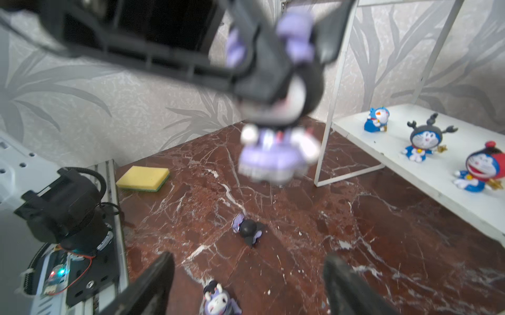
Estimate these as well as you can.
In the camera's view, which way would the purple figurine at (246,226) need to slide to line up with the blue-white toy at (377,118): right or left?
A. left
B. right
B
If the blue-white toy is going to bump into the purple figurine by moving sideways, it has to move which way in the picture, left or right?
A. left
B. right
A
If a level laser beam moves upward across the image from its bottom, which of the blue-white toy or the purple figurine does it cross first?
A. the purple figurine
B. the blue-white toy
A
